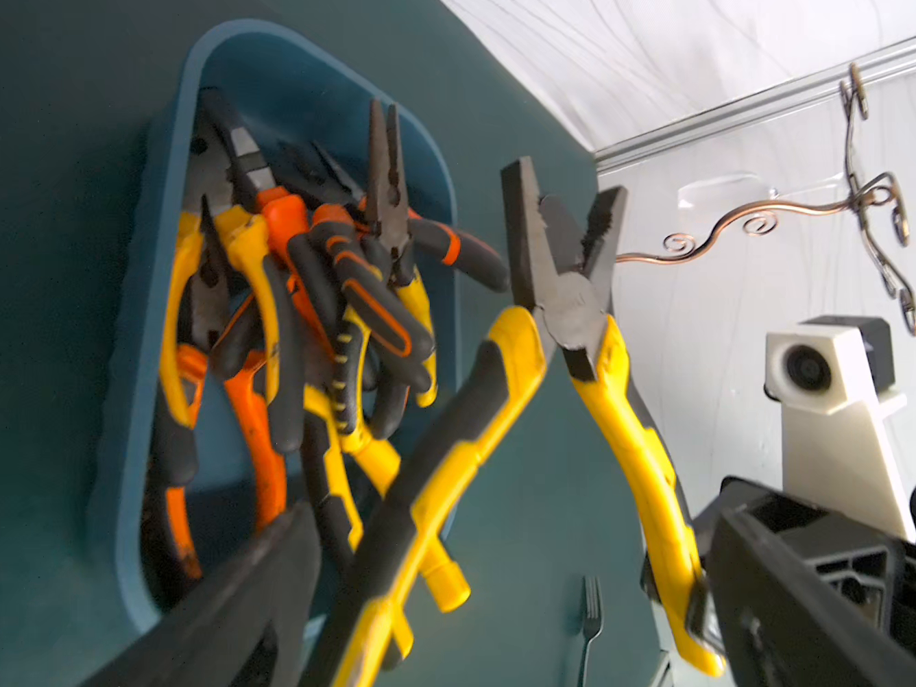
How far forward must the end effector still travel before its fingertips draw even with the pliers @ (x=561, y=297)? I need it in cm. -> 5.2 cm
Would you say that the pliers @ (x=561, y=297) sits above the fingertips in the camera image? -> Yes
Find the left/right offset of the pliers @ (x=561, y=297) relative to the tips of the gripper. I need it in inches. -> Right 0.5 in
